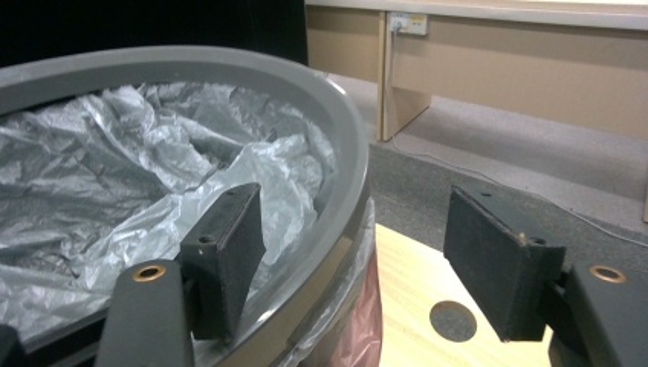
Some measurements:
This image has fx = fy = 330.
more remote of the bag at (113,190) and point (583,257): point (583,257)
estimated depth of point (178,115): 247mm
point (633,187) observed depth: 1449mm
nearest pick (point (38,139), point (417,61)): point (38,139)
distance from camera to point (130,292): 60mm
